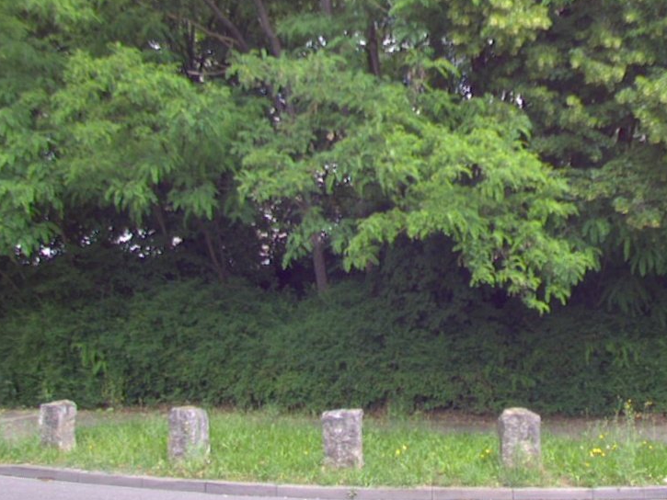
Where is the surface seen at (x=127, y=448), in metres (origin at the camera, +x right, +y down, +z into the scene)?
(-2.42, 2.27, 10.76)

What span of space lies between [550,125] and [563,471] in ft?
14.7

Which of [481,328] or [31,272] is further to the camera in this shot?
[31,272]

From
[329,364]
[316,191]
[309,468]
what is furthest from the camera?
[329,364]

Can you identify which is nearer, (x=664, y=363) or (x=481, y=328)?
(x=664, y=363)

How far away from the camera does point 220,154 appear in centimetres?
1438

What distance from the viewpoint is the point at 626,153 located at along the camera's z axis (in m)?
11.9

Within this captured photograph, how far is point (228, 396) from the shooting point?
48.5ft

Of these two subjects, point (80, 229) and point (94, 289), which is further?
point (80, 229)

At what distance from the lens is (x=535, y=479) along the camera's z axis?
8.94 metres

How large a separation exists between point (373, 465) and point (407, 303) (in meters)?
5.61

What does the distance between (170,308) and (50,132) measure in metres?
3.39

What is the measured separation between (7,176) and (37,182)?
1.75 ft

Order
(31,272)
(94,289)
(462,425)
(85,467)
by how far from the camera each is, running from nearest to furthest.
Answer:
(85,467)
(462,425)
(94,289)
(31,272)

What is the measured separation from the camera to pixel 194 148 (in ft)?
44.7

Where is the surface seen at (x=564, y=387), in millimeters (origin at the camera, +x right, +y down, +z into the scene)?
(3356, 1942, 13086)

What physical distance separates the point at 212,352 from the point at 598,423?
6.17m

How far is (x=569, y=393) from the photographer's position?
1296 centimetres

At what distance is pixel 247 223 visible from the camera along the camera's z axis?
691 inches

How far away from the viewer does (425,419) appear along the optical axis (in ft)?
44.7

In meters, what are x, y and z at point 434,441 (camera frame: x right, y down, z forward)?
(1.21, 2.22, 10.76)

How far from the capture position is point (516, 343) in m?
14.1

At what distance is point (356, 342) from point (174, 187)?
3862 millimetres
